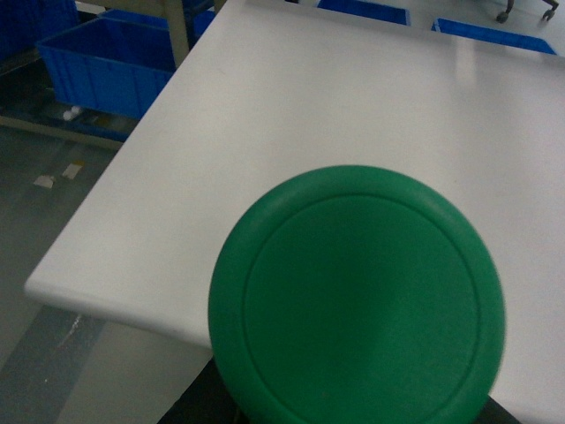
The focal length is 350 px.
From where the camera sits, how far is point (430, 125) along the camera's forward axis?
15.98 inches

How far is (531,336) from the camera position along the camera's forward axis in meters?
0.269

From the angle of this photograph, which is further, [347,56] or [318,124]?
[347,56]

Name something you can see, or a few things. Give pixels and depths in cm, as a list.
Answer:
- white desk (300, 106): 40.2 cm
- green cap (357, 296): 7.1 cm

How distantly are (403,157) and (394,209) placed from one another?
0.319m

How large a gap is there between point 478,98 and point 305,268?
0.474 meters

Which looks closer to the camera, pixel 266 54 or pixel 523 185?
pixel 523 185

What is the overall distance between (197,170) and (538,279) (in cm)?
31.3

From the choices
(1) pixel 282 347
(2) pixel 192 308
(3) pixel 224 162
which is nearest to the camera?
(1) pixel 282 347

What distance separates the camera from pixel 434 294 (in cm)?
7.0

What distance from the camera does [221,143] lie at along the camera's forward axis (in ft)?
1.163

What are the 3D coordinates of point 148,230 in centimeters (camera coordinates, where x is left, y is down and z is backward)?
(11.2, 0.8, -28.6)

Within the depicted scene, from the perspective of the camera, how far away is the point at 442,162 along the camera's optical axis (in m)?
0.372

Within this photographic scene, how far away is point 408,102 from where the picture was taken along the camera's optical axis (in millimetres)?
427

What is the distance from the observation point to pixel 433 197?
7.5cm

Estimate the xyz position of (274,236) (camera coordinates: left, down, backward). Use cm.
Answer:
(0.3, 0.3, -7.3)

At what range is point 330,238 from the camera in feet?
0.239
